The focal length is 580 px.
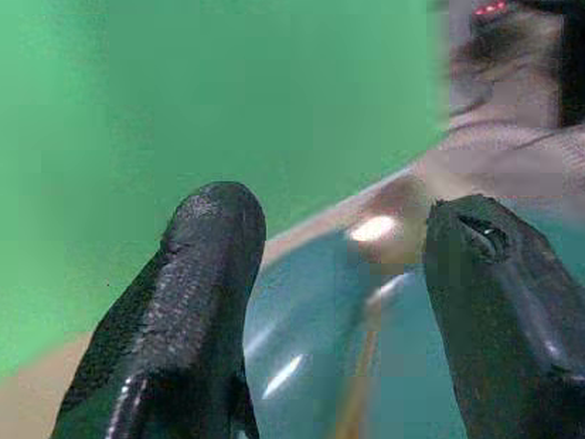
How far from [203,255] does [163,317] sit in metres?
0.011

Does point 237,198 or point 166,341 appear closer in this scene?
point 166,341

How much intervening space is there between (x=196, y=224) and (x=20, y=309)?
0.938ft

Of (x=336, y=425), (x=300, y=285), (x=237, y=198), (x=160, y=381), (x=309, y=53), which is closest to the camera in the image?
(x=160, y=381)

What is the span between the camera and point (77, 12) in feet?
0.897

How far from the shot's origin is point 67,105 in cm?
29.0

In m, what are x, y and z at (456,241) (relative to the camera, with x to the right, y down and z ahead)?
(0.024, 0.003, 0.085)

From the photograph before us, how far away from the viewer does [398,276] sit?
0.303 meters

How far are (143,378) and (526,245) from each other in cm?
4.9

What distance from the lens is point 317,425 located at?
24.9cm

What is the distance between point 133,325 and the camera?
2.53 inches

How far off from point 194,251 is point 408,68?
0.350 m

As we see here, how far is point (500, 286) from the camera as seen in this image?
6.9 centimetres

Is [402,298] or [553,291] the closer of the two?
[553,291]

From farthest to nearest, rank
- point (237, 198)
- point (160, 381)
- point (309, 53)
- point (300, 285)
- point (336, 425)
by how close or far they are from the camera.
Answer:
point (309, 53) → point (300, 285) → point (336, 425) → point (237, 198) → point (160, 381)

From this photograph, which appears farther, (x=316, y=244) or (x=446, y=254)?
(x=316, y=244)

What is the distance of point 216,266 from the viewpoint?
0.071 meters

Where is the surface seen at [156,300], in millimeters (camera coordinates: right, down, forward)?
(-15, 9, 66)

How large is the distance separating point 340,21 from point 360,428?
233 millimetres

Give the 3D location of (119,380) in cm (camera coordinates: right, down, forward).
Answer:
(-1.7, 1.6, 6.0)

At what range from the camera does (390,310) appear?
0.292 metres

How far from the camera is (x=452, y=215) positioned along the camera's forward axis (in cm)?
8.6

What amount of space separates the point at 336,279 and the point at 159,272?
23.2 cm
